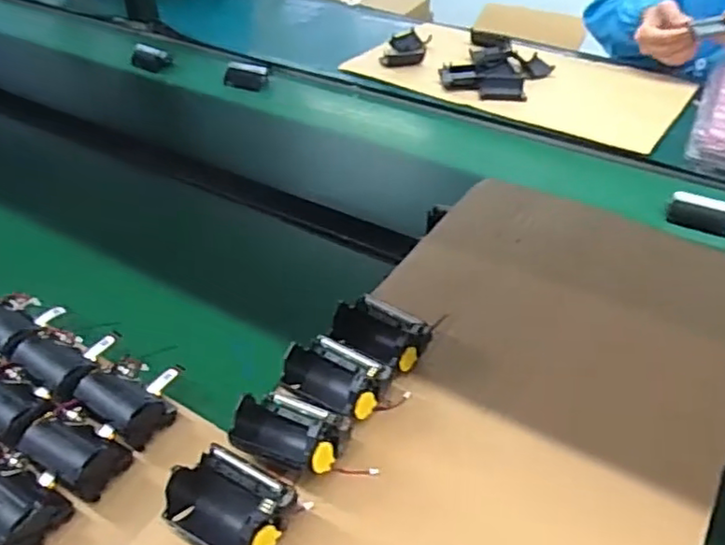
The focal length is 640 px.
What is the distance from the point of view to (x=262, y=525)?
378 millimetres

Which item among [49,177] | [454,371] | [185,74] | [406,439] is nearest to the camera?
[406,439]

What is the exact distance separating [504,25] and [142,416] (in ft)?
5.20

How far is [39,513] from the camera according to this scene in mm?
430

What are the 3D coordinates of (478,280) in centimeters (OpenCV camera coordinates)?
(10.7, 0.8, 59.6)

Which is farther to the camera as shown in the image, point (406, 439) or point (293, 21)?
point (293, 21)

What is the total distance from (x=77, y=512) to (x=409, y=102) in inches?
28.22

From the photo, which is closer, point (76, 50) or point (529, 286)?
point (529, 286)

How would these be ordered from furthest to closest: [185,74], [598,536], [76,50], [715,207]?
[76,50] > [185,74] > [715,207] > [598,536]

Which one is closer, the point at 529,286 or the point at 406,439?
the point at 406,439

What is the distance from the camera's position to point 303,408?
45.5cm

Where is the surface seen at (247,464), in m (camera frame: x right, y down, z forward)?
(-0.074, 0.123, 0.412)

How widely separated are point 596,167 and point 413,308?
0.40m

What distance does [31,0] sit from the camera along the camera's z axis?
1255 mm

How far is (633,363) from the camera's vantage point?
50.2 cm

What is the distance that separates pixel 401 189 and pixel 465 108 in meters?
0.19

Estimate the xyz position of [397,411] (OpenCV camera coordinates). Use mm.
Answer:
(26, 103, 478)

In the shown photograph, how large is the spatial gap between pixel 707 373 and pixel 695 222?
313mm

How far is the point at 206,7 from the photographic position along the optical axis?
48.74 inches

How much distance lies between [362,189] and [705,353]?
0.46 m

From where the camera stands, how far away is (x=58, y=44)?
127.8 cm

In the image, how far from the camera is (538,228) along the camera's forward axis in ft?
2.12

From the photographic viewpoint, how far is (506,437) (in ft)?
1.52
